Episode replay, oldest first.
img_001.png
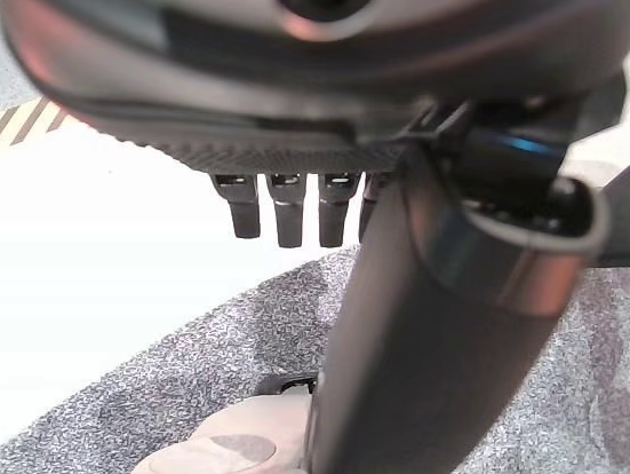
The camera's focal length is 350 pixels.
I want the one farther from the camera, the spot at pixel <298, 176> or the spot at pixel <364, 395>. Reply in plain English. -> Of the spot at pixel <298, 176> and the spot at pixel <364, 395>, the one sitting further away is the spot at pixel <298, 176>.
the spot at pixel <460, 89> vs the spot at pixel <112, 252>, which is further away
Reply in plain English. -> Out of the spot at pixel <460, 89> and the spot at pixel <112, 252>, the one further from the camera is the spot at pixel <112, 252>.
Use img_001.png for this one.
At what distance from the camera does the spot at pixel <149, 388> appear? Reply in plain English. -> From the lens, the spot at pixel <149, 388> is about 46.4 centimeters away.
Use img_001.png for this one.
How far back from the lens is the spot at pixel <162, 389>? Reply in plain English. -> In camera coordinates, the spot at pixel <162, 389> has a depth of 46.5 centimeters.
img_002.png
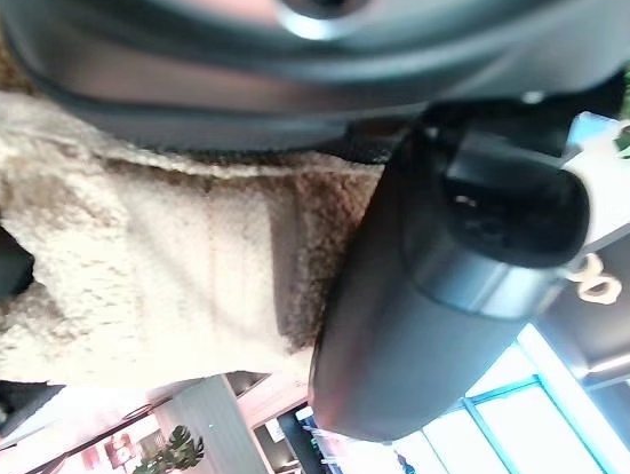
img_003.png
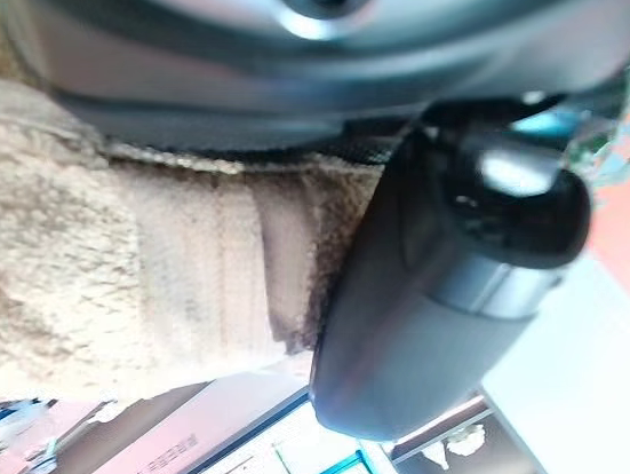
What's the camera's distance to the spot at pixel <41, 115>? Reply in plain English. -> Looking through the camera, the spot at pixel <41, 115> is about 7.0 centimeters away.
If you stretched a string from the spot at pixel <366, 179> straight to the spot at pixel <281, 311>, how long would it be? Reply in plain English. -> The estimated distance from the spot at pixel <281, 311> to the spot at pixel <366, 179> is 4.0 centimeters.
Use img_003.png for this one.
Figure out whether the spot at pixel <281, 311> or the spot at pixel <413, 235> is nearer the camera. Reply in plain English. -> Of the spot at pixel <413, 235> and the spot at pixel <281, 311>, the lower depth value goes to the spot at pixel <413, 235>.
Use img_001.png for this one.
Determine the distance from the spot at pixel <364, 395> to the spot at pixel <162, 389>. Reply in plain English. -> As the crow flies, the spot at pixel <364, 395> to the spot at pixel <162, 389> is 47.8 centimeters.
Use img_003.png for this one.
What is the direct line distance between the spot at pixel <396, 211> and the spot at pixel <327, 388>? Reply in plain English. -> The spot at pixel <396, 211> and the spot at pixel <327, 388> are 4.9 centimeters apart.
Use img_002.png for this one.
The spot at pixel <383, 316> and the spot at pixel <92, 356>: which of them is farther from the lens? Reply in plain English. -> From the camera's viewpoint, the farther of the spot at pixel <383, 316> and the spot at pixel <92, 356> is the spot at pixel <92, 356>.
